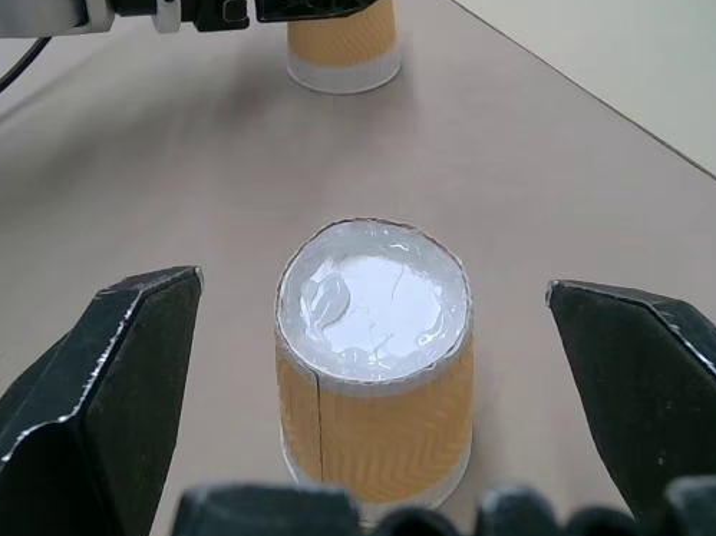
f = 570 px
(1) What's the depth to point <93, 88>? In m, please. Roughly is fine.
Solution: 0.35m
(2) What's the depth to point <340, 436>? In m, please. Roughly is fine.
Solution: 0.15m
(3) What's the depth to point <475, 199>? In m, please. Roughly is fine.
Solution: 0.28m
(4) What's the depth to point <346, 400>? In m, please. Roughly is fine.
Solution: 0.14m
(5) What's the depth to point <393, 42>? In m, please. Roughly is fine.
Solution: 0.34m
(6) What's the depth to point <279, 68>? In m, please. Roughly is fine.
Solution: 0.36m
